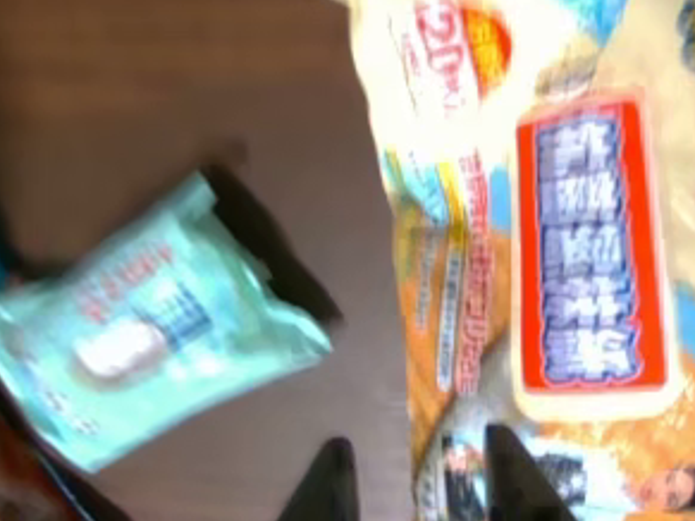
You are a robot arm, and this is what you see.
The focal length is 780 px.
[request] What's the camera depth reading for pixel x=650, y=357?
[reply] About 22.3 centimeters.
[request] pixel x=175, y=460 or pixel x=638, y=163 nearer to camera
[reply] Pixel x=638, y=163.
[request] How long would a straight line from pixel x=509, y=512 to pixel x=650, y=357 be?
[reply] About 17.0 centimeters.
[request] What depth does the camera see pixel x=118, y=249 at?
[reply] About 28.7 centimeters.
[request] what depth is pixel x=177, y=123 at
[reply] About 30.0 centimeters.
